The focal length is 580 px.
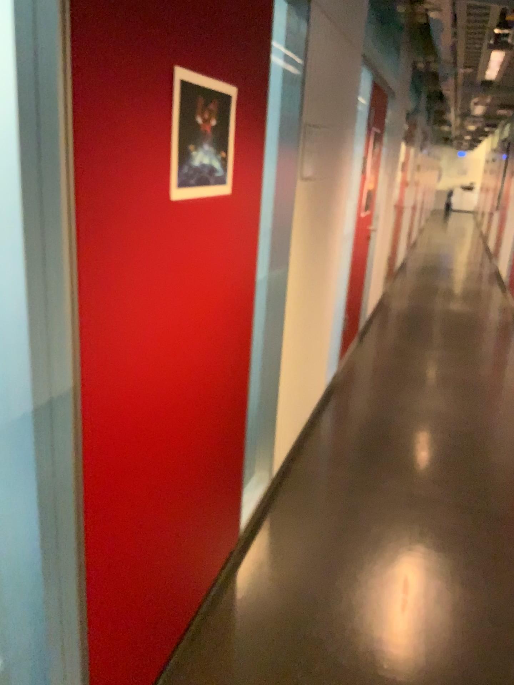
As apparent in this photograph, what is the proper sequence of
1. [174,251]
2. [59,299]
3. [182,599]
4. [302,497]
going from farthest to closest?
[302,497] > [182,599] > [174,251] > [59,299]

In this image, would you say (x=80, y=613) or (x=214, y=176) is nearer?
(x=80, y=613)

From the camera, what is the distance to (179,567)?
179 cm

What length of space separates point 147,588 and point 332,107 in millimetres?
2521

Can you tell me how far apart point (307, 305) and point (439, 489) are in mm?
1154

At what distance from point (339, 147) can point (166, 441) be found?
2302mm

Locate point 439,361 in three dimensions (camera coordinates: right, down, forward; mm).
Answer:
(1569, 225, 4973)

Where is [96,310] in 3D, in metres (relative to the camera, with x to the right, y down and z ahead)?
(-0.31, -0.05, 1.11)

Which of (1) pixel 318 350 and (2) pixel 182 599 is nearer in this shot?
(2) pixel 182 599

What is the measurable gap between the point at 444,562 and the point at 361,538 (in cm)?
35

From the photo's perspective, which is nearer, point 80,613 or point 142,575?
point 80,613

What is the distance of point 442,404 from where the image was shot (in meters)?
4.09

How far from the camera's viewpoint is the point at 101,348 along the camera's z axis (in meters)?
1.16

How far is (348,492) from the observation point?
2.89 m

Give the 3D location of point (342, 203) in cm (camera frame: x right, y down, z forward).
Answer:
(52, -79, 347)

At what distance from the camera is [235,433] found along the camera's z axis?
2119 mm

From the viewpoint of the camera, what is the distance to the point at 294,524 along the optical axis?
2.62 metres

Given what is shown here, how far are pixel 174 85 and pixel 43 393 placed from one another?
2.31ft

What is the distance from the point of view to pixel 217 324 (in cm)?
178

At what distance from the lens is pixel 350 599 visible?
2.18 m

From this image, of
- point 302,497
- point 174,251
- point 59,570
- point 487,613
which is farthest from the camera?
point 302,497

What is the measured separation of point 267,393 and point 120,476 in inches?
58.3

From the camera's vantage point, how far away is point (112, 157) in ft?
3.56
